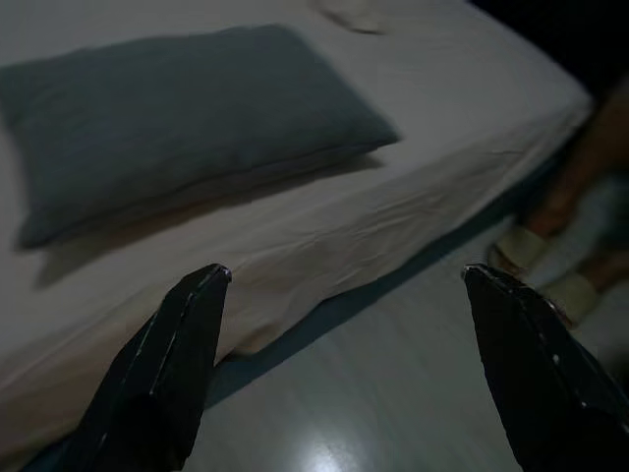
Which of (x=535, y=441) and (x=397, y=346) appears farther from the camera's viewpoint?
(x=397, y=346)

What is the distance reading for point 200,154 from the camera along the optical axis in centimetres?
41.5

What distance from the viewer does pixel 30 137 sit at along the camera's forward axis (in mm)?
392

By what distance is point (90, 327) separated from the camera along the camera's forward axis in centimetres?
42.4

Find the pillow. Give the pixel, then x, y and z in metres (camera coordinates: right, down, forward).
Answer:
[176, 107], at (-0.150, -0.136, 0.431)

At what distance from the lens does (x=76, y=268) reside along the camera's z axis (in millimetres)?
436

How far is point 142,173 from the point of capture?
1.273 feet

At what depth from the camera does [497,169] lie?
790mm

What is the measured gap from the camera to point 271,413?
0.816 m

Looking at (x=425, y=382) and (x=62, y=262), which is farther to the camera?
(x=425, y=382)

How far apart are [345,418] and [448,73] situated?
73.9 cm

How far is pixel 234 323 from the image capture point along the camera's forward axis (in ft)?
1.829

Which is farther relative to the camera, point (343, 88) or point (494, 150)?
point (494, 150)

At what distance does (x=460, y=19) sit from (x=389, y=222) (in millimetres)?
637

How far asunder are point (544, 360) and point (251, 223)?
45.1 cm

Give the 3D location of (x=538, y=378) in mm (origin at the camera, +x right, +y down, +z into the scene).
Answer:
(41, 27, 74)

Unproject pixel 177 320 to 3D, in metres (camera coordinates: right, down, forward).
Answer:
(-0.027, 0.017, 0.078)

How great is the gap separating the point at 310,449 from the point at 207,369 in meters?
0.786
